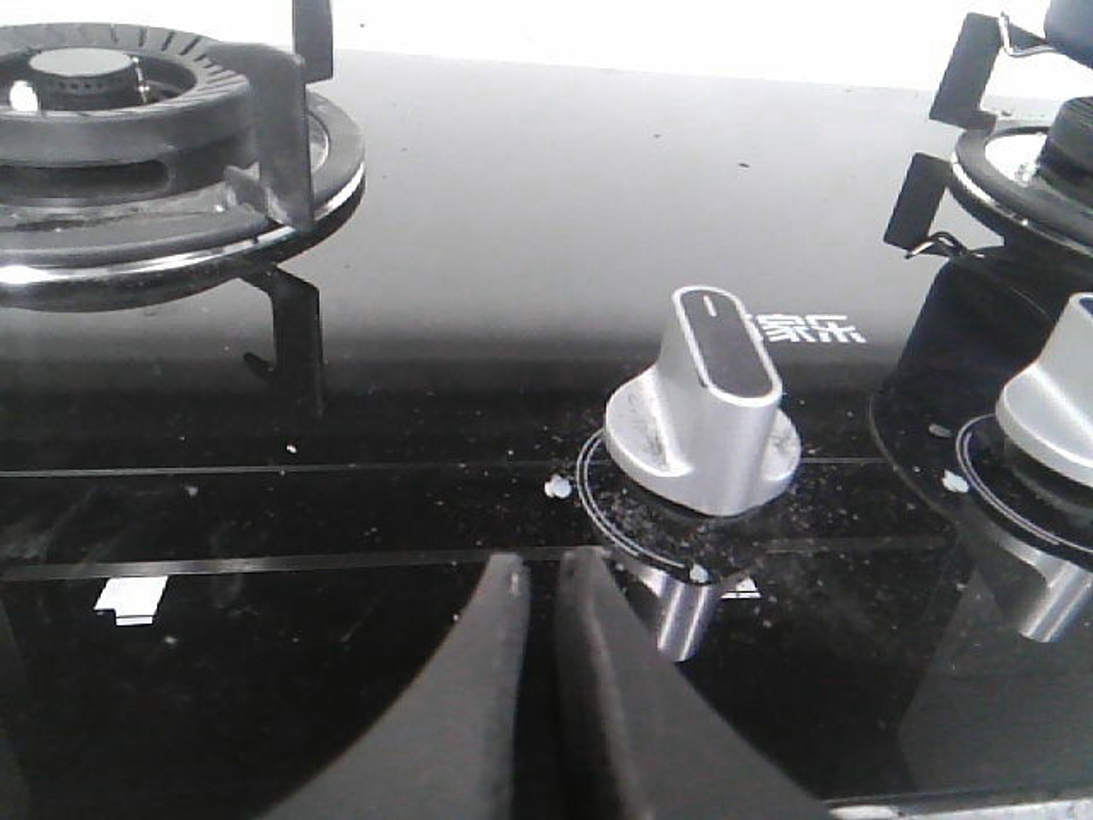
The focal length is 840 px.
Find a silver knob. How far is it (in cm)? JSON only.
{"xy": [701, 431], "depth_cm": 16.1}
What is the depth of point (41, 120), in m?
0.24
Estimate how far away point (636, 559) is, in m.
0.17
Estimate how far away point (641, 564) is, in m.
0.17
